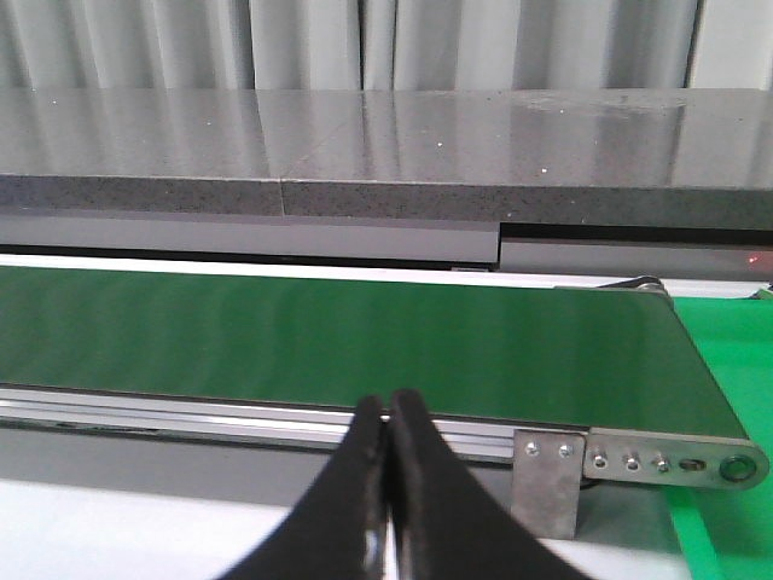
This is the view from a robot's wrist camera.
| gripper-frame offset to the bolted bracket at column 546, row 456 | 3.0 in right / 4.6 in down / 5.9 in forward |
